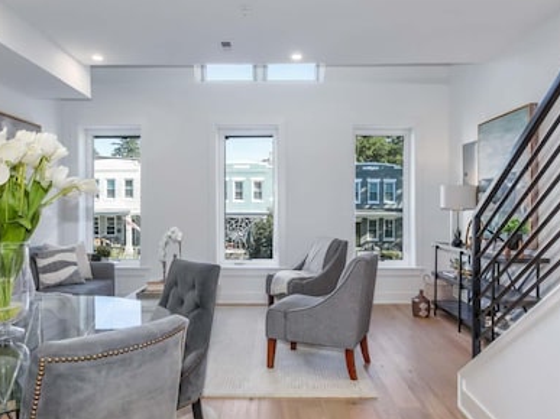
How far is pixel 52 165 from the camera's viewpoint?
5.77ft

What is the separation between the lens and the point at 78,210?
5239mm

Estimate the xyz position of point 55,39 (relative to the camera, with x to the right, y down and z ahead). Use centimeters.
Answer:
(-192, -145, 362)

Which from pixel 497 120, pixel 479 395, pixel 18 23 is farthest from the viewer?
pixel 497 120

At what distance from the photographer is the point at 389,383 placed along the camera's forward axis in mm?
2896

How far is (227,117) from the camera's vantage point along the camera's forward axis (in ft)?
17.3

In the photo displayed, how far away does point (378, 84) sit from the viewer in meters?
5.28

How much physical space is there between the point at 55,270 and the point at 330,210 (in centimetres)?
313

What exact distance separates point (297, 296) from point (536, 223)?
6.42 ft

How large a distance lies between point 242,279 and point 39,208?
12.2 feet

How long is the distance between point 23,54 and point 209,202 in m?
2.52

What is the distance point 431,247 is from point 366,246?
0.80 m

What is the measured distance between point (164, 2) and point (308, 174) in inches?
109

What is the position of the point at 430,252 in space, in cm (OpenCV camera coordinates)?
(189, 54, 519)

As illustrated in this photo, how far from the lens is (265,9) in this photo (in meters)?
3.05

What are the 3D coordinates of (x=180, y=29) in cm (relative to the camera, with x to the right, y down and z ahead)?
(-80, -144, 340)

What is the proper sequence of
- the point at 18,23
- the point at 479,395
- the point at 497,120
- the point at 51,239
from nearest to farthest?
the point at 479,395, the point at 18,23, the point at 497,120, the point at 51,239

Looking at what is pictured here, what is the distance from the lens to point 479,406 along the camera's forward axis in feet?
7.52

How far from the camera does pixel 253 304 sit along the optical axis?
5202mm

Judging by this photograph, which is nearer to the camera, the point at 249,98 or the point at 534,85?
the point at 534,85

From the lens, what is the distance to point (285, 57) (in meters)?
3.98

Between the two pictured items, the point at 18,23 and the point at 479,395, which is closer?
the point at 479,395

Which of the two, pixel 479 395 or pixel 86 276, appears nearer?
pixel 479 395
